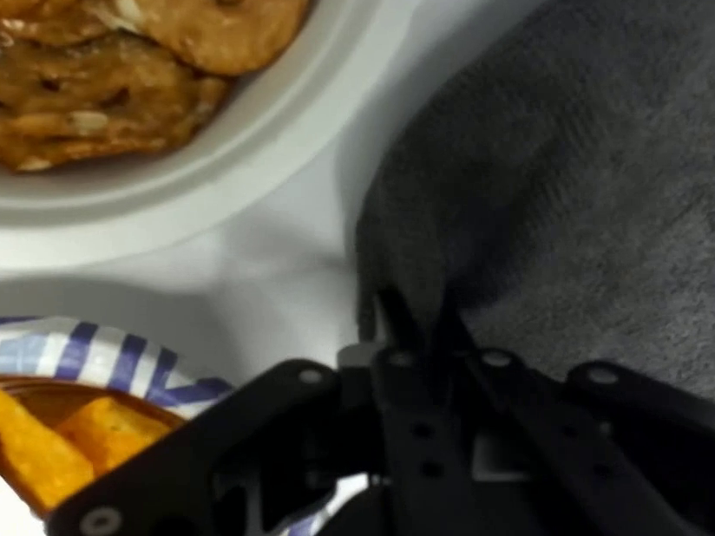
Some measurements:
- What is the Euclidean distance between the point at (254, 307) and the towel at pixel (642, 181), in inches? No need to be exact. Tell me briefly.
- roughly 4 inches
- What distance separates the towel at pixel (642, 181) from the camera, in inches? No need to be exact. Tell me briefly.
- 7 inches from the camera.
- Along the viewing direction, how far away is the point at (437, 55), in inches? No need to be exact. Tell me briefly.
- That's 7 inches.
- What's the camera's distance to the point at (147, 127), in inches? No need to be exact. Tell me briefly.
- 5 inches.
